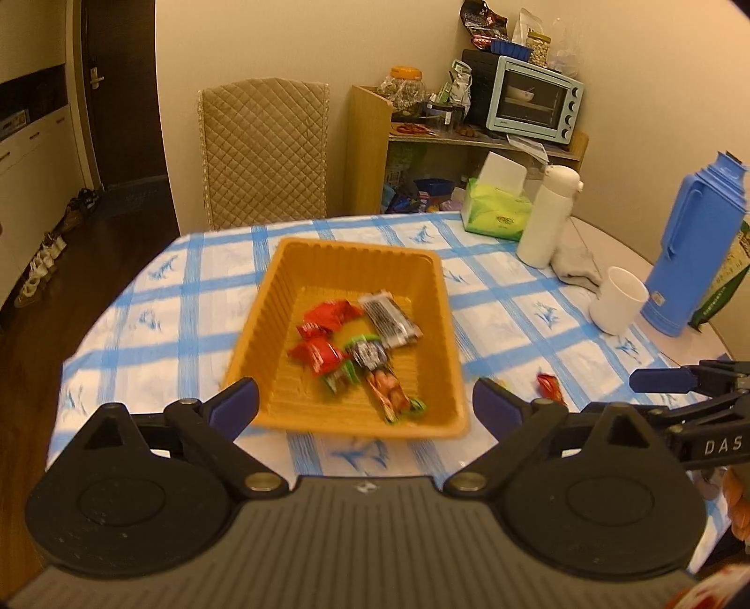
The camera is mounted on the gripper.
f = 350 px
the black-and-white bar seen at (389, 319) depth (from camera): 42.2 cm
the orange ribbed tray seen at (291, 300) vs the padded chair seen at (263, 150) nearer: the orange ribbed tray
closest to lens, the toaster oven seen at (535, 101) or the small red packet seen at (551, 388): the small red packet
